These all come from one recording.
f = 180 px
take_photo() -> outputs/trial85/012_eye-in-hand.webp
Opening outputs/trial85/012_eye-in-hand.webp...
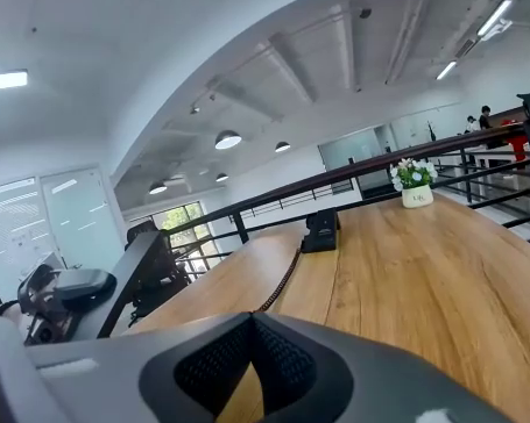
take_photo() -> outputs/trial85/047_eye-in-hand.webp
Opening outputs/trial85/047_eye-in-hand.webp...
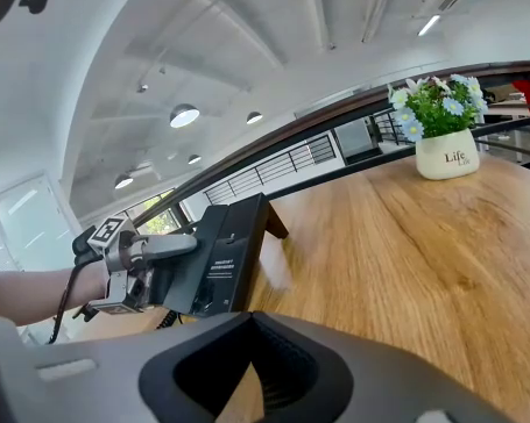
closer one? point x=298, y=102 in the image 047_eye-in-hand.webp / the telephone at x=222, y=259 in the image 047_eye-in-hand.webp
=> The telephone at x=222, y=259 in the image 047_eye-in-hand.webp
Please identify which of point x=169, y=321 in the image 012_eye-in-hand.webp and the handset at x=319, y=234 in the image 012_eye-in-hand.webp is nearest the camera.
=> Point x=169, y=321 in the image 012_eye-in-hand.webp
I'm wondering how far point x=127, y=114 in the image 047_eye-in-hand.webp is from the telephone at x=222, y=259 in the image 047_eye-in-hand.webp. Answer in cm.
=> 431.3 centimetres
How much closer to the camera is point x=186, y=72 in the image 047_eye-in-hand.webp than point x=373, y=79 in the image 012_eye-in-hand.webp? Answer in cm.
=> 78.7 centimetres
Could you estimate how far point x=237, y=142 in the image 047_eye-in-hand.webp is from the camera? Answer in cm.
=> 529.9 centimetres
